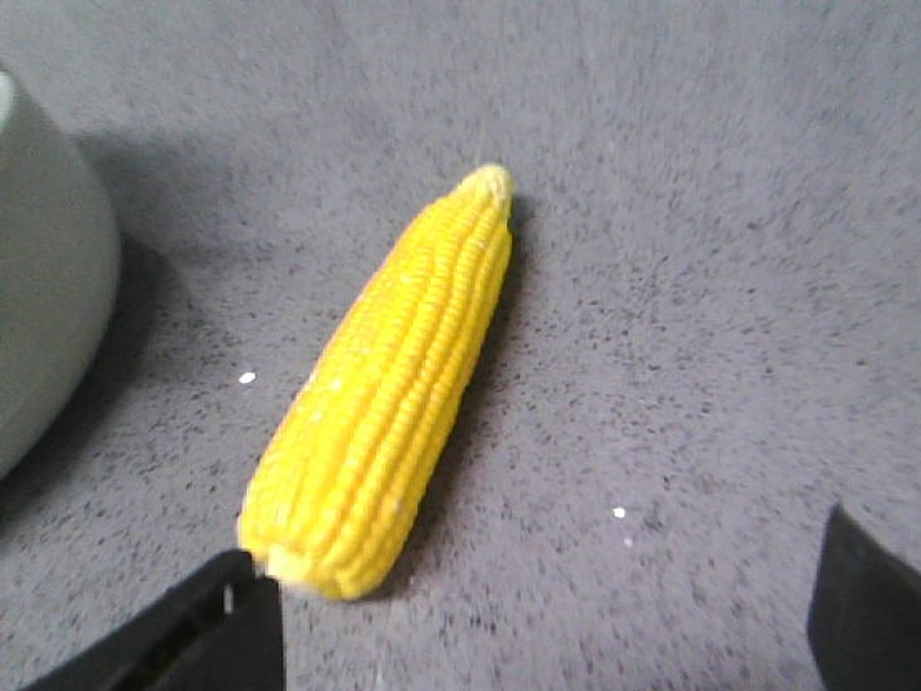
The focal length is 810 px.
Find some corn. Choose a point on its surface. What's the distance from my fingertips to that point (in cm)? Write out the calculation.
Where the fingertips would meet: at (545, 602), depth ≈ 11.7 cm
Corn: at (337, 488), depth ≈ 24.3 cm
Forward = object depth - fingertip depth = 24.3 - 11.7 = 12.6 cm
Right of the fingertips ≈ -5.9 cm
Down from the fingertips ≈ 0.1 cm
Straight-line distance = √(forward² + right² + down²) = √(12.6² + (-5.9)² + 0.1²) = 13.9 cm
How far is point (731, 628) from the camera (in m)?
0.243
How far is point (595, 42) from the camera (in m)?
0.421
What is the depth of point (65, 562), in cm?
29.8
